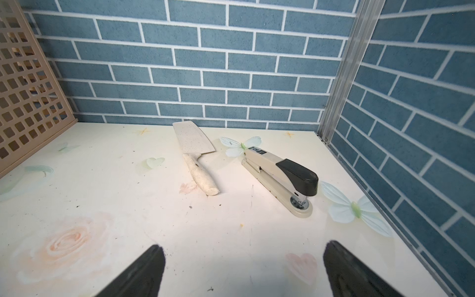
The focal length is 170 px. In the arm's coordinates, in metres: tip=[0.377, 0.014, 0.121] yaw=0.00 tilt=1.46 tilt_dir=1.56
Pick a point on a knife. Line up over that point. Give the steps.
Knife: pixel (195, 143)
Spot straight below the gripper: below the picture
Error right in the picture ≈ -0.092 m
Error up in the picture ≈ 0.283 m
Picture right, in the arm's axes = (cos(yaw), sin(yaw)) = (cos(0.00), sin(0.00)) = (1.000, 0.000)
Picture up, in the arm's axes = (-sin(yaw), cos(yaw)) = (0.000, 1.000)
Move = error right × picture right + error up × picture up = -0.092 × (1.000, 0.000) + 0.283 × (0.000, 1.000) = (-0.092, 0.283) m
Target = tip + move = (0.377, 0.014) + (-0.092, 0.283) = (0.285, 0.297) m
Length of the move = √((-0.092)² + 0.283²) = 0.298 m
Lined up before moving (within 0.02 m)? 0.298 ≥ 0.02, so no
